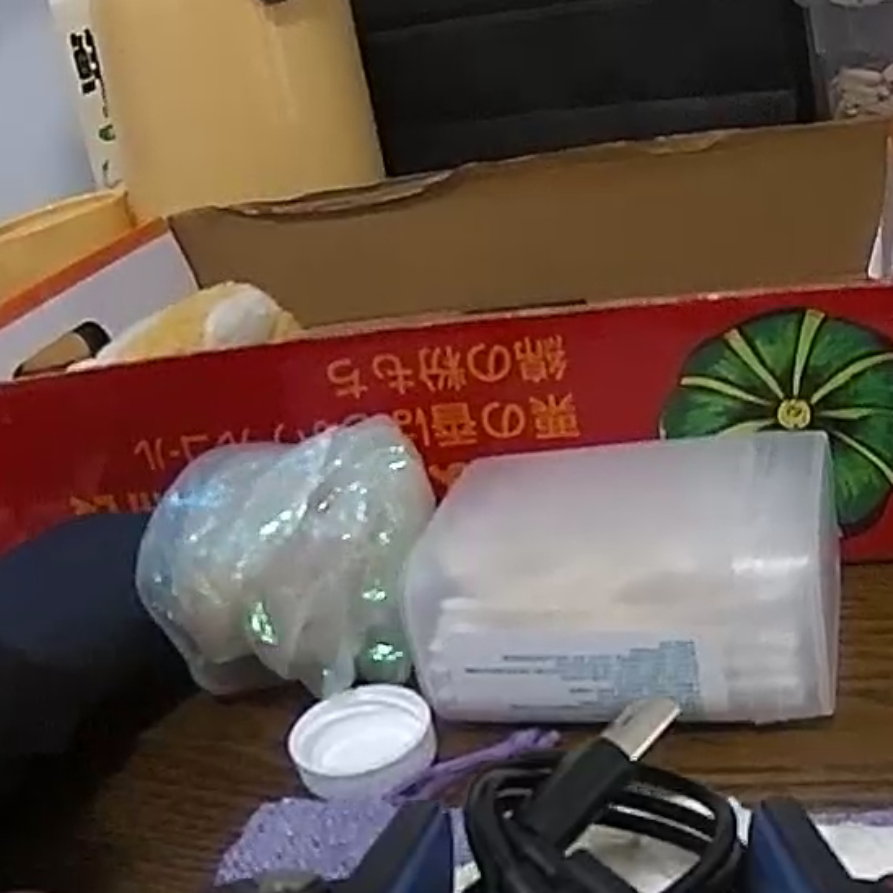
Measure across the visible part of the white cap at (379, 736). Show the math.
Physical size ≈ 3.0 cm
Edges: (296, 768), (432, 717)
Apparent size = sqrt((432 - 296)^2 + (768 - 717)^2) = 145 px
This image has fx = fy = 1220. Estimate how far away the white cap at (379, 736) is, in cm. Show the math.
Distance from the camera = focal length * physical size / apparent size = 1220 * 3.0 / 145 = 25.2 cm
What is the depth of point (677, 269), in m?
0.49
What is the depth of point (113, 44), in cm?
55.6
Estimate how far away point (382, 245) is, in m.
0.51
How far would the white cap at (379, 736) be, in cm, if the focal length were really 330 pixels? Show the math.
Distance from the camera = focal length * physical size / apparent size = 330 * 3.0 / 145 = 6.8 cm
